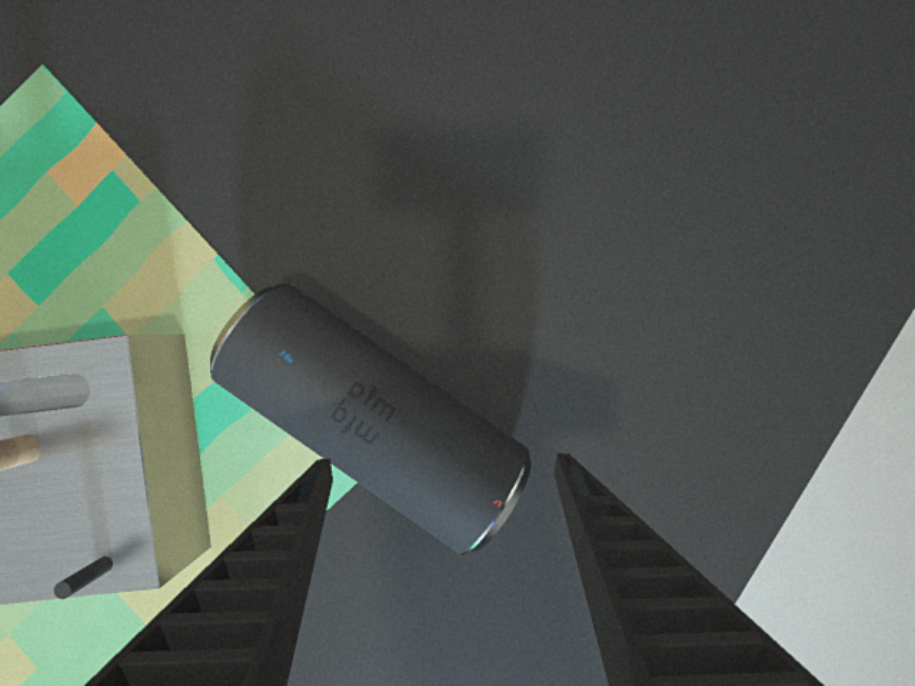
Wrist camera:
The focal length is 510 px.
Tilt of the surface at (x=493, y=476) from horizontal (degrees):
29
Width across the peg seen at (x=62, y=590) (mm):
7
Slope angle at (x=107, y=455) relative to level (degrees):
0
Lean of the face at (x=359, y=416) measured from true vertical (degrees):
84
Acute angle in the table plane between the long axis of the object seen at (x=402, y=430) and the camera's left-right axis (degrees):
35
